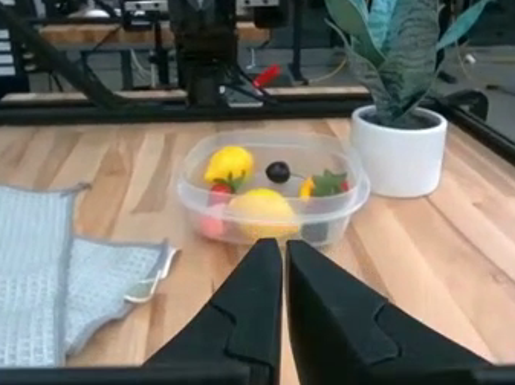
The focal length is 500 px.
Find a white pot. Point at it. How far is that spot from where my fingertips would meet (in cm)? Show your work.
Where the fingertips would meet: at (295, 260), depth ≈ 10.9 cm
White pot: at (399, 153), depth ≈ 48.9 cm
Forward = object depth − fingertip depth = 48.9 − 10.9 = 38.0 cm
Right of the fingertips ≈ 13.9 cm
Down from the fingertips ≈ -4.0 cm
Total distance = √(forward² + right² + down²) = √(38.0² + 13.9² + (-4.0)²) = 40.7 cm
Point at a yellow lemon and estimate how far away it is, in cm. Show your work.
Position in the image: (260, 207)
Edges: (251, 189), (275, 237)
Size in pixels = √((275 − 251)² + (237 − 189)²) = 54 px
Actual size ≈ 4.4 cm
Distance from the camera = focal length × actual size ÷ size in pixels = 500 × 4.4 ÷ 54 = 40.7 cm
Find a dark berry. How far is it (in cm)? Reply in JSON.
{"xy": [277, 170], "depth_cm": 51.9}
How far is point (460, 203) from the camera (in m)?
0.496
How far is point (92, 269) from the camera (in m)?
0.386
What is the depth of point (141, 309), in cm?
34.7
